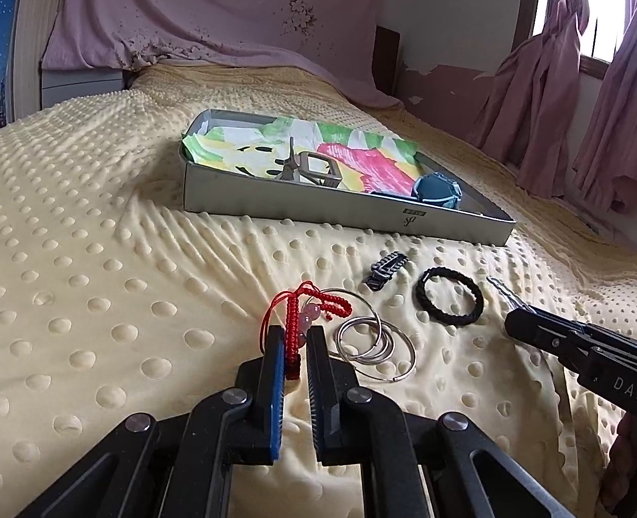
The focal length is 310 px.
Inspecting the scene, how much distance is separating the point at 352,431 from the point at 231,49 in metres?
1.473

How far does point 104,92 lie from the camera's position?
0.951 metres

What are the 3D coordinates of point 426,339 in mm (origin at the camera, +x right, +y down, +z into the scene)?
(63, 46, 170)

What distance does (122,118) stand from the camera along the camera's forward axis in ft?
1.198

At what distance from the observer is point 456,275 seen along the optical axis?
0.221 metres

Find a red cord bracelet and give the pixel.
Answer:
(292, 325)

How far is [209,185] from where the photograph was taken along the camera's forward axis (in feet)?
0.654

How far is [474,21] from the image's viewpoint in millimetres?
1063

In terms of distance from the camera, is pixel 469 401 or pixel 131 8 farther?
pixel 131 8

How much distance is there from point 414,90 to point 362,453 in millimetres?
1942

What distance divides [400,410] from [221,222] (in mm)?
168

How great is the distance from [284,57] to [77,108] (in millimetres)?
1034

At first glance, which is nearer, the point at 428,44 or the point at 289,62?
the point at 289,62

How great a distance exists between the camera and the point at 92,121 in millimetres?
318

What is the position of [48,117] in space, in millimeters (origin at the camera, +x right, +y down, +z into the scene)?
(-429, -230, 323)

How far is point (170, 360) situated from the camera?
117 millimetres

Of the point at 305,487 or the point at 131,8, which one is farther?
the point at 131,8

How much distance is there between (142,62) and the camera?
950 mm
